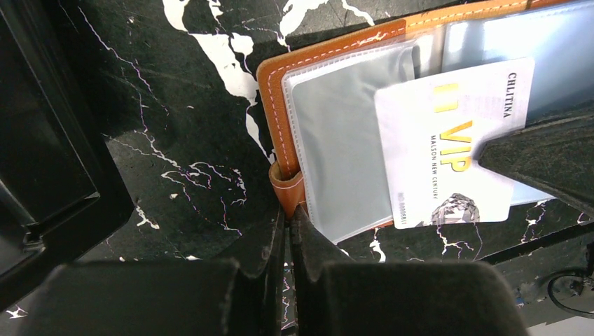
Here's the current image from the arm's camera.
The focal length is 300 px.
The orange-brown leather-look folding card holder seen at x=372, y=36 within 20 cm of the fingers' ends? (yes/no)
yes
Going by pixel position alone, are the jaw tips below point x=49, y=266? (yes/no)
no
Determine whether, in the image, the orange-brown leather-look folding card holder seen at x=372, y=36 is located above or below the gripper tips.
above
